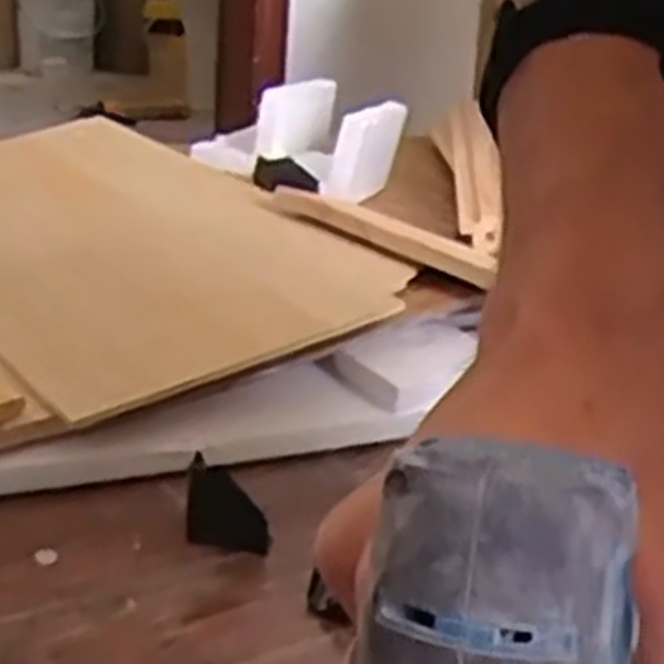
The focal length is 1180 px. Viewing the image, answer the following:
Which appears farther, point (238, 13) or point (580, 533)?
point (238, 13)

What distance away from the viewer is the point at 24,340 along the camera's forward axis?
0.854 metres

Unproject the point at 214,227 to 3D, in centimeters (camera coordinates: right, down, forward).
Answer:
(-10.7, -9.5, 107.2)

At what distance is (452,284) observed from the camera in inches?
38.85

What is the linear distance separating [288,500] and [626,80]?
542 millimetres

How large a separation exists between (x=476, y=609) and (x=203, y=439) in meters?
0.664

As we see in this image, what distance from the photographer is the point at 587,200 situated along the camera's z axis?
29.6 centimetres

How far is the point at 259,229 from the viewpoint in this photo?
1.071 metres

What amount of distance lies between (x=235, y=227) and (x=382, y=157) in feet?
0.879

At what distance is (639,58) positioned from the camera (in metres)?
0.326

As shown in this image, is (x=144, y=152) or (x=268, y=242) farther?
(x=144, y=152)

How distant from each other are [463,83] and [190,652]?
1.406 metres

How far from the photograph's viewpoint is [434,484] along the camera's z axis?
198 millimetres

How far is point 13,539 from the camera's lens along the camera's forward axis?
0.725 m

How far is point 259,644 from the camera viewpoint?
643 millimetres

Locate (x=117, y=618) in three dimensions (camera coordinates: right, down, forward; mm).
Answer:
(-121, 161, 650)

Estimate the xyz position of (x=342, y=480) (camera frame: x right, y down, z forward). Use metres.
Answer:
(0.007, 0.110, 0.871)

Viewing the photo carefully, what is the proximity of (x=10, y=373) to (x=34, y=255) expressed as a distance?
230 millimetres

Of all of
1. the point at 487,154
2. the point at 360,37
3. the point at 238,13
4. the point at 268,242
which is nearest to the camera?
the point at 268,242

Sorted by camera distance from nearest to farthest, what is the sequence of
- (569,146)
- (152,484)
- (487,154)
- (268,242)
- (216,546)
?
(569,146) < (216,546) < (152,484) < (268,242) < (487,154)

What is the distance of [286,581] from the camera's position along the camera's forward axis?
713mm

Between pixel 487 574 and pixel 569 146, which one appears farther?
pixel 569 146

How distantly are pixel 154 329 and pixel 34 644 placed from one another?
1.041 feet
